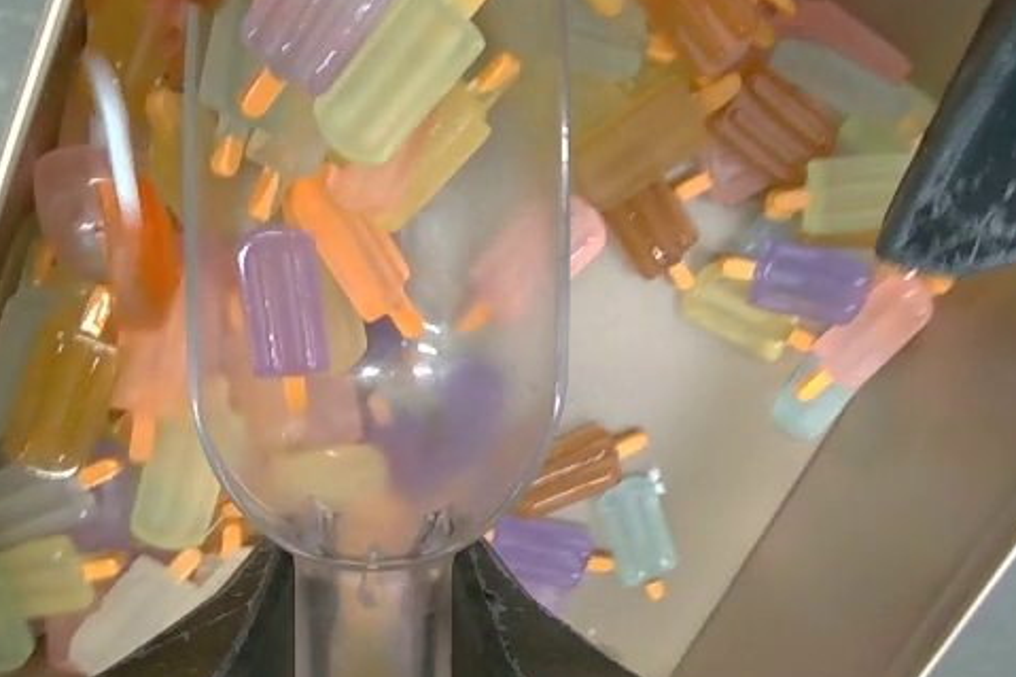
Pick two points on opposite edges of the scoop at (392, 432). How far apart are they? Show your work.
Physical span ≈ 5.5 cm
Endpoints: (202, 437), (550, 429)
Apparent span = √((550 − 202)² + (437 − 429)²) = 348 px
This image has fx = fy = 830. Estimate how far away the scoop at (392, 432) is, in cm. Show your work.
Depth = focal length × physical span ÷ apparent span = 830 × 5.5 ÷ 348 = 13.1 cm
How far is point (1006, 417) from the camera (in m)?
0.164
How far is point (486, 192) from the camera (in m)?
0.133
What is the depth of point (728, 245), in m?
0.179
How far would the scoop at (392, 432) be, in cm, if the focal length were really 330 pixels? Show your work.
Depth = focal length × physical span ÷ apparent span = 330 × 5.5 ÷ 348 = 5.2 cm
